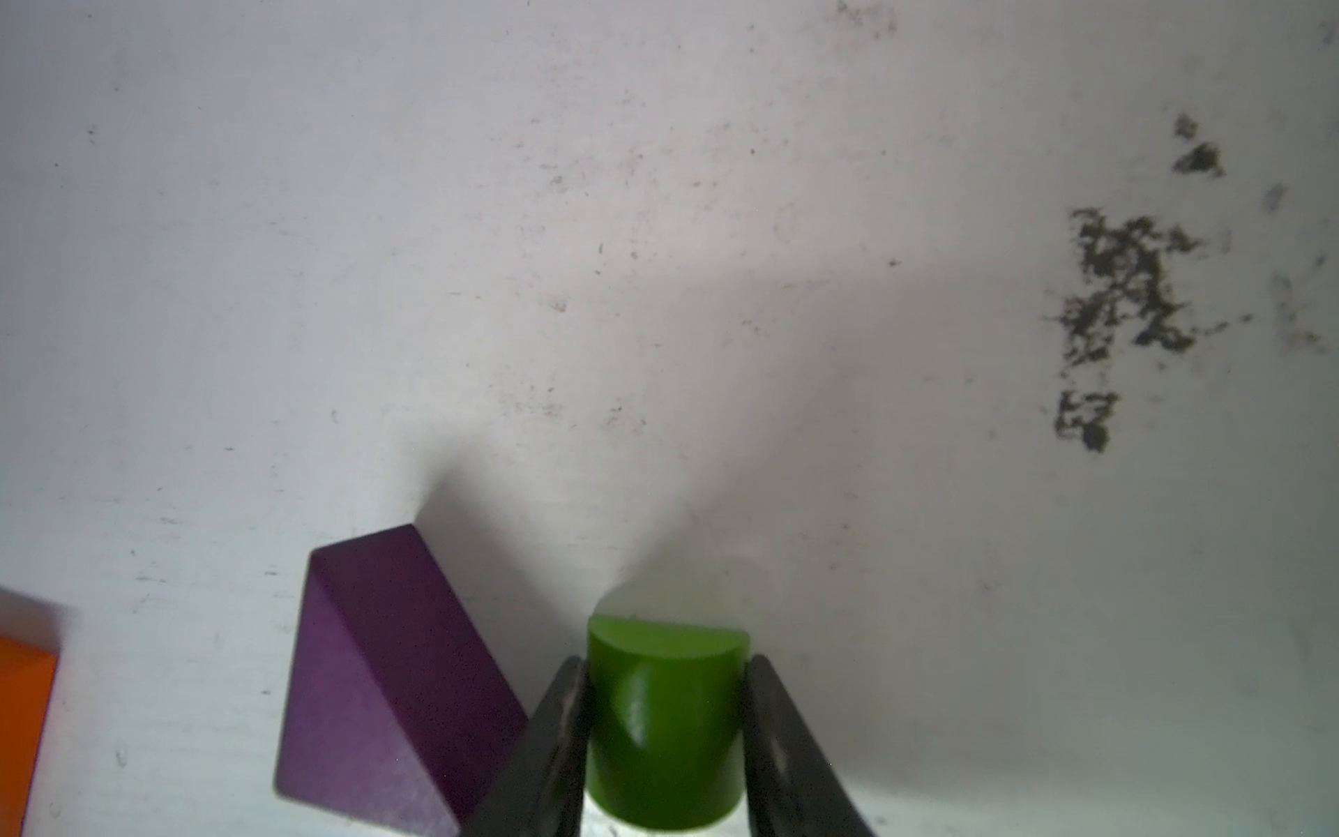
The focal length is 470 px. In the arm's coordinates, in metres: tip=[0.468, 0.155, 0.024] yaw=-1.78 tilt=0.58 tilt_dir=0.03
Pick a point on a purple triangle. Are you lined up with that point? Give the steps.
Purple triangle: at (382, 688)
Where the gripper would land: (668, 682)
Gap right in the picture ≈ -0.049 m
Gap up in the picture ≈ 0.003 m
Picture right, in the arm's axes = (cos(yaw), sin(yaw)) = (cos(-1.78), sin(-1.78)) = (-0.208, -0.978)
Picture up, in the arm's axes = (-sin(yaw), cos(yaw)) = (0.978, -0.208)
Move = gap right × picture right + gap up × picture up = -0.049 × (-0.208, -0.978) + 0.003 × (0.978, -0.208) = (0.013, 0.047) m
Target = tip + move = (0.468, 0.155) + (0.013, 0.047) = (0.481, 0.202) m
Distance to move = √(0.013² + 0.047²) = 0.049 m
Lined up (within 0.02 m)? 0.049 ≥ 0.02, so no
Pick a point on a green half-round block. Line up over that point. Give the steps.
Green half-round block: at (664, 739)
Where the gripper would land: (668, 682)
Gap right in the picture ≈ 0.001 m
Gap up in the picture ≈ -0.005 m
Picture right, in the arm's axes = (cos(yaw), sin(yaw)) = (cos(-1.78), sin(-1.78)) = (-0.208, -0.978)
Picture up, in the arm's axes = (-sin(yaw), cos(yaw)) = (0.978, -0.208)
Move = gap right × picture right + gap up × picture up = 0.001 × (-0.208, -0.978) + (-0.005) × (0.978, -0.208) = (-0.005, 0.000) m
Target = tip + move = (0.468, 0.155) + (-0.005, 0.000) = (0.463, 0.155) m
Distance to move = √((-0.005)² + 0.000²) = 0.005 m
Already lined up (within 0.02 m)? 0.005 < 0.02, so yes
